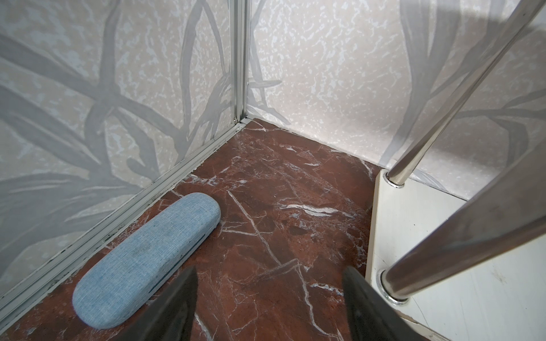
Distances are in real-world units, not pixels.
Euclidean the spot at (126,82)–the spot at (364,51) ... 405 millimetres
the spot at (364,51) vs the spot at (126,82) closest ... the spot at (126,82)
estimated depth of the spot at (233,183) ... 338 millimetres
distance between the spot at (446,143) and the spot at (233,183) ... 426 millimetres
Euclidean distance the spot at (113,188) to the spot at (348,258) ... 377 millimetres
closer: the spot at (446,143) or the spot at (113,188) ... the spot at (113,188)
